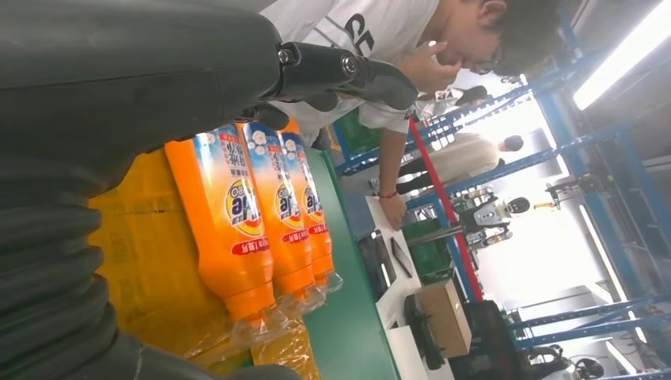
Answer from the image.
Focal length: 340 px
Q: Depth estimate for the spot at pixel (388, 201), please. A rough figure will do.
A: About 1.12 m.
